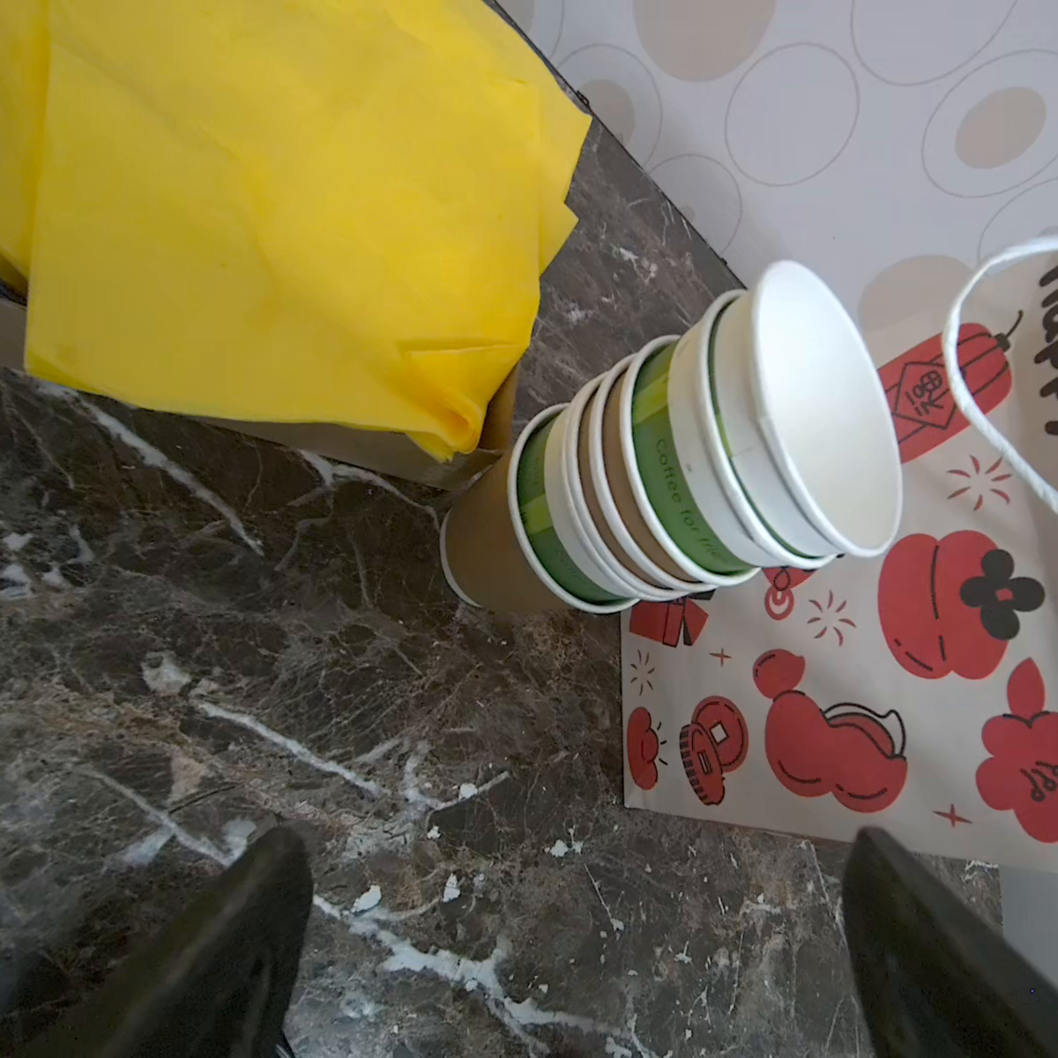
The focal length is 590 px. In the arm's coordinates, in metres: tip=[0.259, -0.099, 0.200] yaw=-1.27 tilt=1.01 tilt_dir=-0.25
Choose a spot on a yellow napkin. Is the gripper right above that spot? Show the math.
Yellow napkin: pixel (266, 185)
Where the gripper would land: (266, 797)
Offset right in the picture ~ -0.047 m
Offset up in the picture ~ 0.216 m
Picture right, in the arm's axes = (cos(yaw), sin(yaw)) = (cos(-1.27), sin(-1.27)) = (0.296, -0.955)
Picture up, in the arm's axes = (-sin(yaw), cos(yaw)) = (0.955, 0.296)
Move = offset right * picture right + offset up * picture up = -0.047 * (0.296, -0.955) + 0.216 * (0.955, 0.296) = (0.192, 0.109) m
Goal = tip + move = (0.259, -0.099) + (0.192, 0.109) = (0.451, 0.010) m
Distance to move = sqrt(0.192**2 + 0.109**2) = 0.221 m
Lined up (within 0.02 m)? 0.221 >= 0.02, so no
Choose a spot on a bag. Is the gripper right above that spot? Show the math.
Bag: pixel (995, 692)
Where the gripper would land: (266, 797)
Offset right in the picture ~ 0.195 m
Offset up in the picture ~ 0.034 m
Picture right, in the arm's axes = (cos(yaw), sin(yaw)) = (cos(-1.27), sin(-1.27)) = (0.296, -0.955)
Picture up, in the arm's axes = (-sin(yaw), cos(yaw)) = (0.955, 0.296)
Move = offset right * picture right + offset up * picture up = 0.195 * (0.296, -0.955) + 0.034 * (0.955, 0.296) = (0.090, -0.176) m
Goal = tip + move = (0.259, -0.099) + (0.090, -0.176) = (0.349, -0.275) m
Distance to move = sqrt(0.090**2 + (-0.176)**2) = 0.198 m
Lined up (within 0.02 m)? 0.198 >= 0.02, so no
